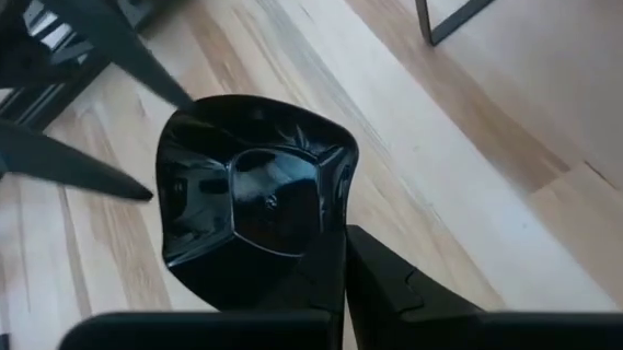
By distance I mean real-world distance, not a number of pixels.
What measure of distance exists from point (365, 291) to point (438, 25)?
23.1 cm

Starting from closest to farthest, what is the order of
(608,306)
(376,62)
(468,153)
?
(608,306) < (468,153) < (376,62)

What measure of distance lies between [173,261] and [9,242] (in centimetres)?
40.4

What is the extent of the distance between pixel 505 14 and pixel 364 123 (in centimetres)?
11.6

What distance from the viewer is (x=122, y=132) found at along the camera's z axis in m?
0.38

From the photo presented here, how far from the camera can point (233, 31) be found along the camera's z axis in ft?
1.11

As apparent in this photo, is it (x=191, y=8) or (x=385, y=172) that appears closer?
(x=385, y=172)

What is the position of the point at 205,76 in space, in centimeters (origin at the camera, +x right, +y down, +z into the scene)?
(-10.2, -9.5, 34.1)

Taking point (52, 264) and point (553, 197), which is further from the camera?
point (52, 264)

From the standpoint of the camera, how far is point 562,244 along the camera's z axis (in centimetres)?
19.3

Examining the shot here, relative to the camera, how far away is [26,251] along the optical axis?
0.40 meters

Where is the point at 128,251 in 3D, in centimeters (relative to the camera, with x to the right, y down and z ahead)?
(-17.0, 7.1, 33.0)

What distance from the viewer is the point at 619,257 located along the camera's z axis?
0.597ft

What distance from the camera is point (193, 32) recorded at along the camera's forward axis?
1.195ft

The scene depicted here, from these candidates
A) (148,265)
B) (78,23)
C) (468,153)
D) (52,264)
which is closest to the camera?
(78,23)

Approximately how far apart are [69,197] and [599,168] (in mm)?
465

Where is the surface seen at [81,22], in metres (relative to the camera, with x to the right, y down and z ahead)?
(-0.071, -0.047, 0.109)

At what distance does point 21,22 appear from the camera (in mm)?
140

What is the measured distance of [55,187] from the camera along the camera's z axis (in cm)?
40.2

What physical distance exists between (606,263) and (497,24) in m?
0.16

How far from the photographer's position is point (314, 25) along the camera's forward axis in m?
0.30

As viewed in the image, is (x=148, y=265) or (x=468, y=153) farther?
(x=148, y=265)

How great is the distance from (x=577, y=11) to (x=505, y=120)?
0.259 feet
